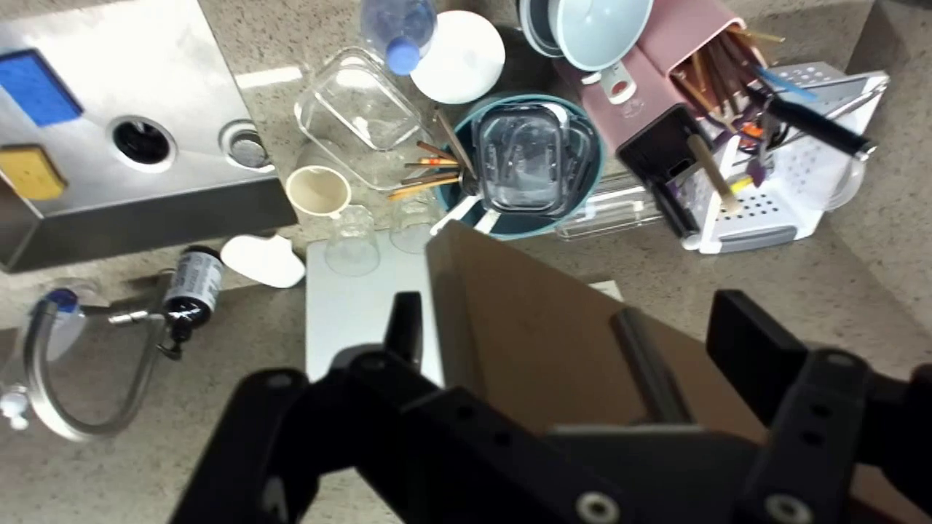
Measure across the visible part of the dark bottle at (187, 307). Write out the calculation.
Real span ≈ 19.9 cm
Opposite edges: (169, 357), (210, 249)
Span in the image = √((210 - 169)² + (357 - 249)²) = 116 px
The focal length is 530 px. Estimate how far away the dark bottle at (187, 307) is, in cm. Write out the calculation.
Depth = focal length · real span / span in the image = 530 · 19.9 / 116 = 90.9 cm
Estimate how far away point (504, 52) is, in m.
0.757
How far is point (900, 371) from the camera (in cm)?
77.3
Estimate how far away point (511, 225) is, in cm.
85.8
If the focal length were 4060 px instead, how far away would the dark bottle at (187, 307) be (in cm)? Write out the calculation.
Depth = focal length · real span / span in the image = 4060 · 19.9 / 116 = 696.5 cm
